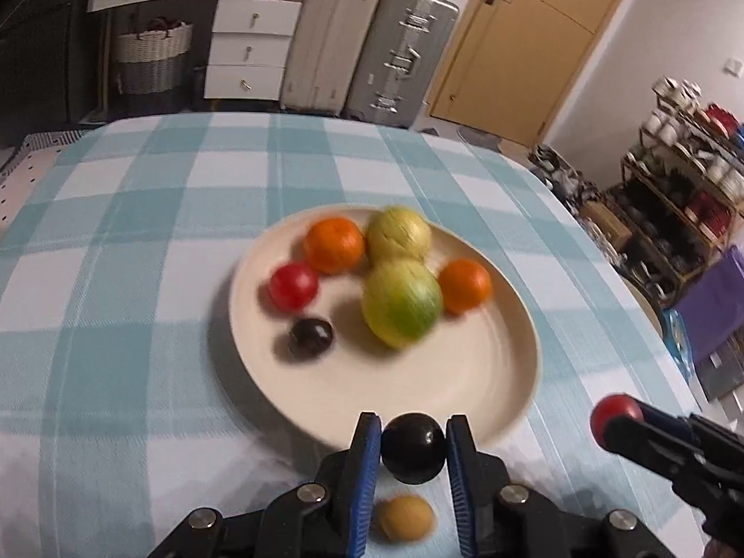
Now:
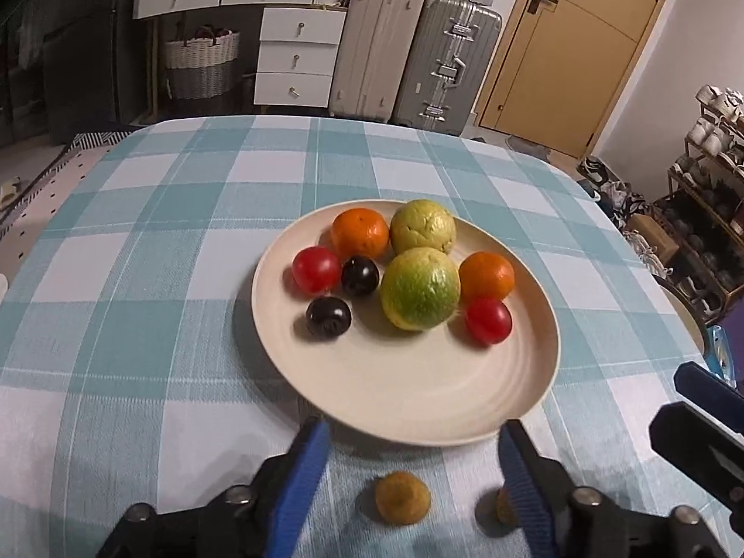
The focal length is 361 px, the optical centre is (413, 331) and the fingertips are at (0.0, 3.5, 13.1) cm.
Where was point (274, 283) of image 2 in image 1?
[250, 300]
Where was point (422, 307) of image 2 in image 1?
[408, 321]
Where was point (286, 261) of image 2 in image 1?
[261, 276]
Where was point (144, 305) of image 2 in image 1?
[112, 329]
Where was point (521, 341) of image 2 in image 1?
[500, 347]
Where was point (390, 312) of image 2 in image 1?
[375, 328]
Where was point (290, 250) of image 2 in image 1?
[263, 263]
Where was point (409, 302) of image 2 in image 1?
[394, 316]
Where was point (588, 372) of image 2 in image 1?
[563, 373]
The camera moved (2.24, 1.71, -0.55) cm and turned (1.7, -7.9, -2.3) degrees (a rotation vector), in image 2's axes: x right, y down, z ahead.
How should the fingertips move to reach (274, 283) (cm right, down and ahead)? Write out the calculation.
Same point in image 1: (250, 300)
Lens distortion: too large to triangulate
Depth ~ 24.1 cm
Right of the camera ~ -9.8 cm
Down from the camera ~ -3.4 cm
From the fingertips = (right, down, depth) - fingertips = (-9.8, -3.4, 24.1) - (0.0, 3.5, 13.1) = (-9.8, -6.9, 11.0) cm
If I closed now, would that point be between the fingertips? no
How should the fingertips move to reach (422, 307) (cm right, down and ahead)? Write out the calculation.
Same point in image 1: (408, 321)
Lens distortion: small
Corrected for the turn = (408, 321) rotated by (-1.7, 7.9, 2.3) degrees = (458, 333)
Disparity in x = 458 - 422 = 36 px
Pixels from centre = 458 - 413 = 45 px
Depth = (focal length * move right - pixels from centre * move ahead) / disparity = (361 * 2.24 - 45 * (-0.55)) / 36 = (808.64 - (-24.75)) / 36 = 833.39 / 36 = 23.1 cm
Right of the camera = (x - centre x) * depth / focal length = (422 - 413) * 23.1 / 361 = 0.6 cm
Down from the camera = (y - centre y) * depth / focal length = (307 - 331) * 23.1 / 361 = -1.5 cm
From the fingertips = (right, down, depth) - fingertips = (0.6, -1.5, 23.1) - (0.0, 3.5, 13.1) = (0.6, -5.0, 10.0) cm
If I closed now, would that point be between the fingertips? no
